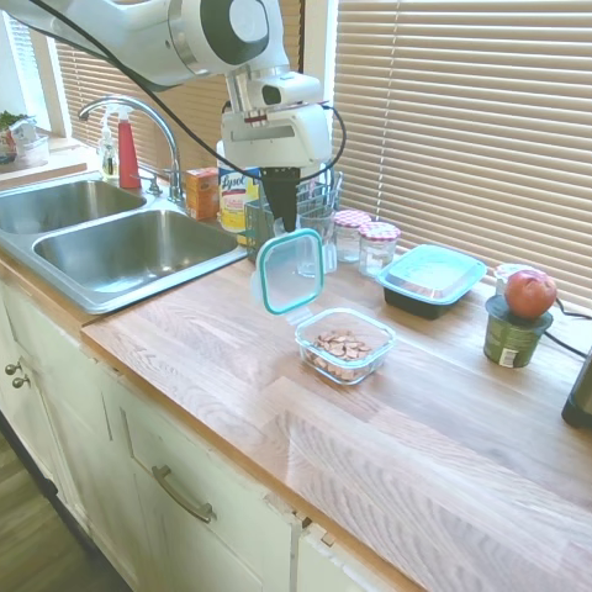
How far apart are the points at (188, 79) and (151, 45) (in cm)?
5.6
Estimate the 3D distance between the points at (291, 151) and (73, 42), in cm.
27.4
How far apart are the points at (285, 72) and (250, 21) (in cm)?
9.2
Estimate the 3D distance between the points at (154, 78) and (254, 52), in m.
0.127
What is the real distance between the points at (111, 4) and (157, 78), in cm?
8.7
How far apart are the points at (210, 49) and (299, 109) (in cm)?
12.4
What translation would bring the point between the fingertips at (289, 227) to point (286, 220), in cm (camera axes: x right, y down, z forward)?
-0.4, -0.8, -2.0
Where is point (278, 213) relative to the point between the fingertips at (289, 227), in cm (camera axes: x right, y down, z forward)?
-1.7, -1.9, -1.0
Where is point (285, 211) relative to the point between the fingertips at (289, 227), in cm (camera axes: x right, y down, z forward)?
-0.6, -2.0, -2.6
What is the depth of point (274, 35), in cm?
59.5
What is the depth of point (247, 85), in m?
0.607
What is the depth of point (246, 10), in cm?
52.5
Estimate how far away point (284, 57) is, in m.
0.611
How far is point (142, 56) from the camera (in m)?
0.559
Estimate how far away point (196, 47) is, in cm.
52.1
